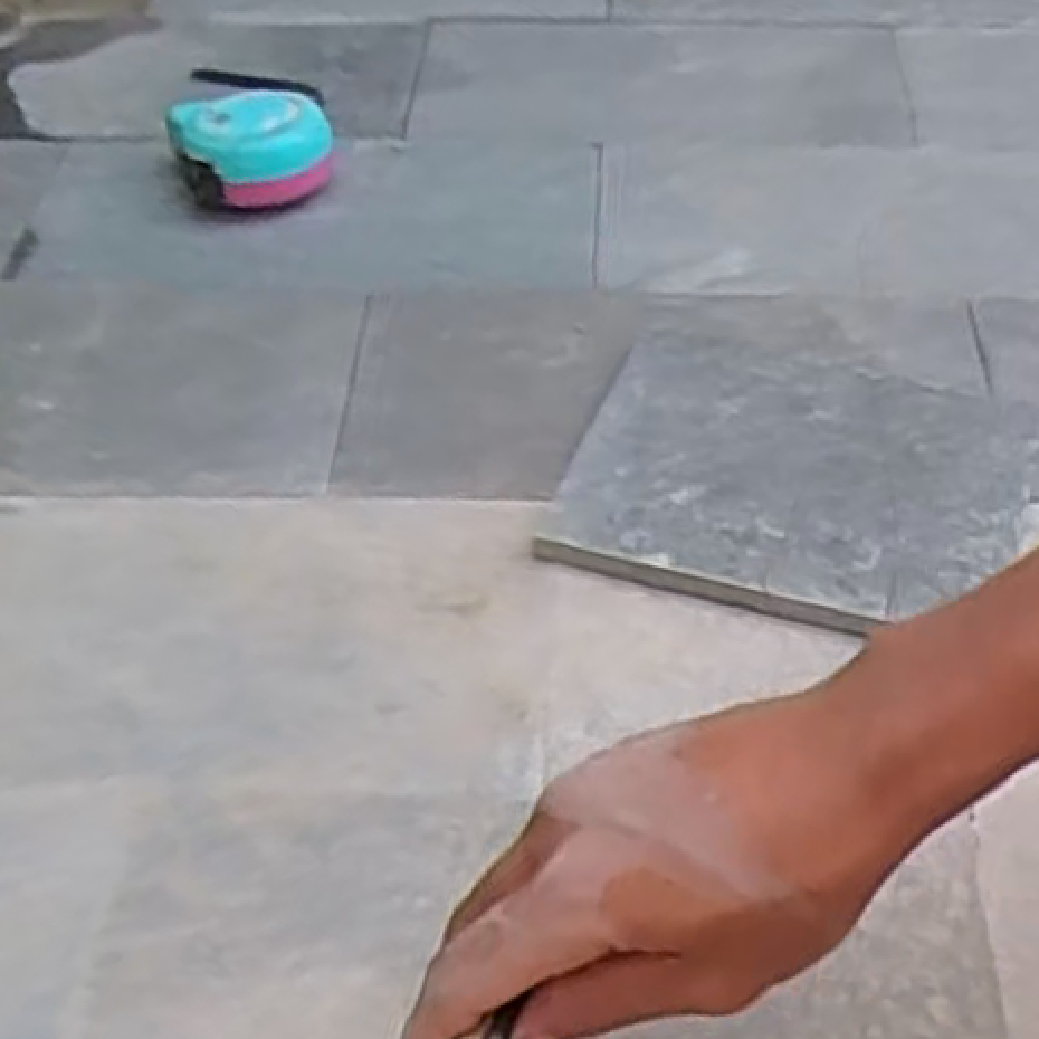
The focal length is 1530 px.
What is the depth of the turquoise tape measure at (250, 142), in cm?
83.0
